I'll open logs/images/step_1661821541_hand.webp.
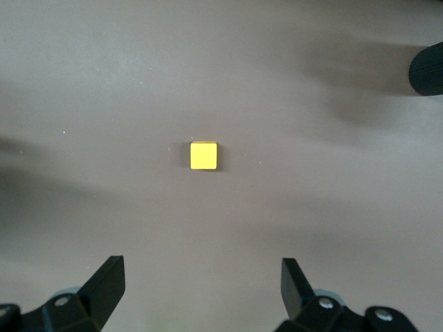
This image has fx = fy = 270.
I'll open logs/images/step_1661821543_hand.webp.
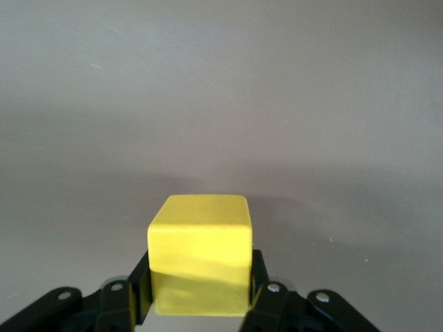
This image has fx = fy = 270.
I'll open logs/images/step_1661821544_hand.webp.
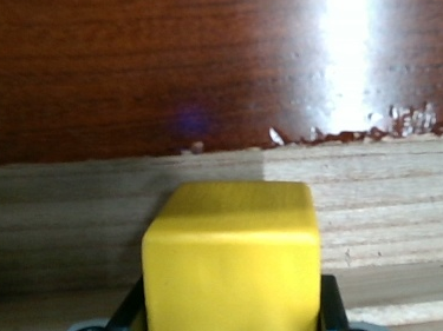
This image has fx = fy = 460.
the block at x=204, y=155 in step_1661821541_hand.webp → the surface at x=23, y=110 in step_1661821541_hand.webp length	38.6 cm
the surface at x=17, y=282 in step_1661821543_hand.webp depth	28.5 cm
